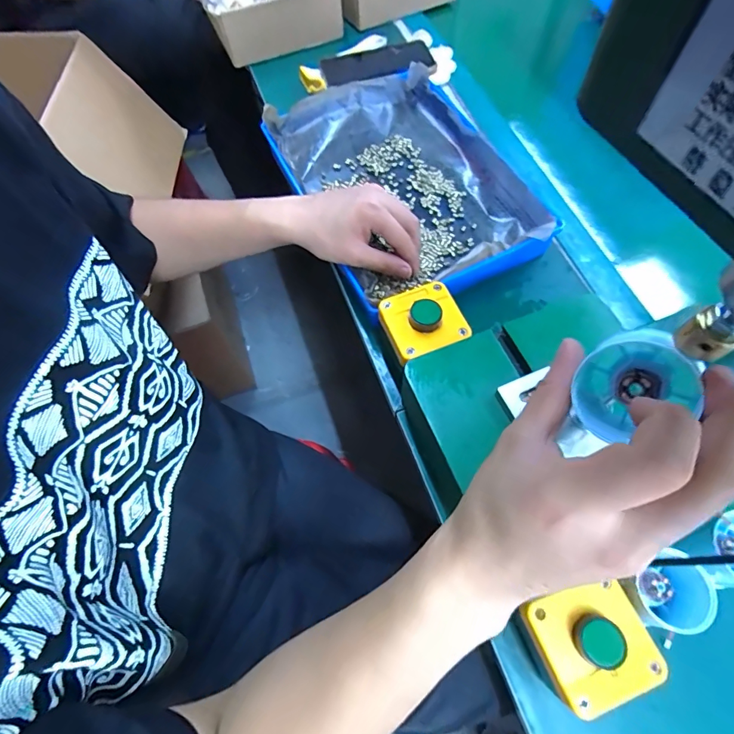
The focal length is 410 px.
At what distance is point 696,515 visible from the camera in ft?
0.521

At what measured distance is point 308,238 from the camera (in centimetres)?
40.4

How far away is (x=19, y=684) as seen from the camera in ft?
0.706

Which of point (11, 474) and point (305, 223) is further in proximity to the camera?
point (305, 223)

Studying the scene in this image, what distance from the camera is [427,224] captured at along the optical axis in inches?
18.85

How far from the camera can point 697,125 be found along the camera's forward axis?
83mm

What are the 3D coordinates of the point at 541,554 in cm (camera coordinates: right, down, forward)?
(7.7, 8.3, 18.1)

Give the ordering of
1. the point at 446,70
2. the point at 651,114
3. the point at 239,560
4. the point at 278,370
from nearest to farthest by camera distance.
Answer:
the point at 651,114 < the point at 239,560 < the point at 446,70 < the point at 278,370

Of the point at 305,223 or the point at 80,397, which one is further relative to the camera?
the point at 305,223

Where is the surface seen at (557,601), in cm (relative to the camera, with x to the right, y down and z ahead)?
(12.9, 15.9, 27.7)

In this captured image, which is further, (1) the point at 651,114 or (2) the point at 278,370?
(2) the point at 278,370

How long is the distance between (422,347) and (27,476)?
0.289 m

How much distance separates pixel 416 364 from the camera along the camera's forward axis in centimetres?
35.0

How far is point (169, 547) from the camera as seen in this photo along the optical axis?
1.207 ft

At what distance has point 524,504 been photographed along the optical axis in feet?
0.606

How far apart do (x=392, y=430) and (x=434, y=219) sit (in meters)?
0.708

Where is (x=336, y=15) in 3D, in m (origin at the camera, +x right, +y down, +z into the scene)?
(-0.047, -0.534, 0.620)

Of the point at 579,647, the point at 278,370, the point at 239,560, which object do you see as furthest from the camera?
the point at 278,370

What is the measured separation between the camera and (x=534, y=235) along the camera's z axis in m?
0.415

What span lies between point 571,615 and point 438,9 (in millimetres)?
859

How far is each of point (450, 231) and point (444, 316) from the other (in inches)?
6.11

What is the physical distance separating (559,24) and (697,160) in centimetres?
96.7

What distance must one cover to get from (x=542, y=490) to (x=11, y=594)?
285 mm
